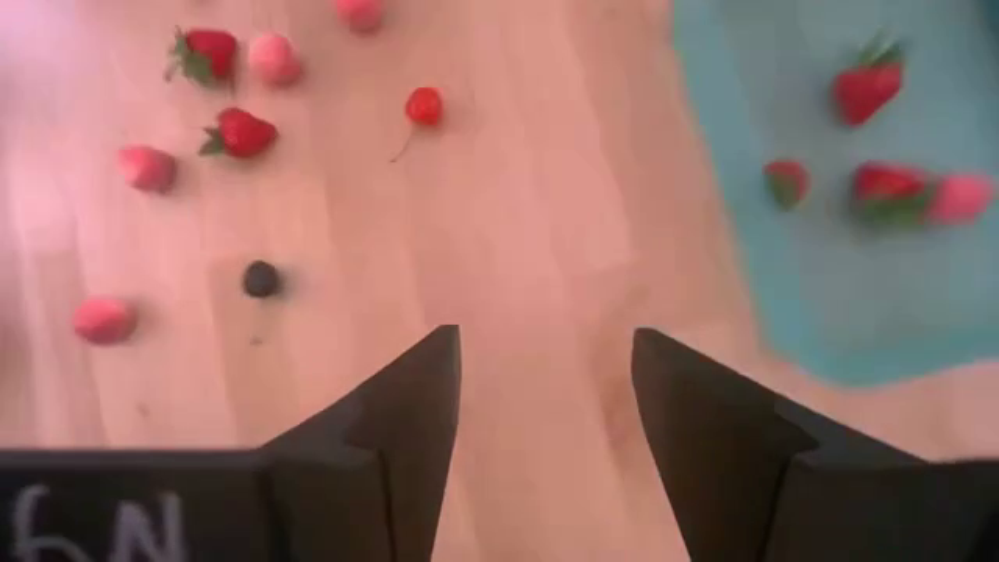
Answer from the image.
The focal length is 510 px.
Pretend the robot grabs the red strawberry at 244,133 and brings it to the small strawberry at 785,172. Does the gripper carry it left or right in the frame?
Right.
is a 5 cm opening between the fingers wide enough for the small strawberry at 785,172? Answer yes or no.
Yes.
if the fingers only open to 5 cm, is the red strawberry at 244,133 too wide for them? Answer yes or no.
No.
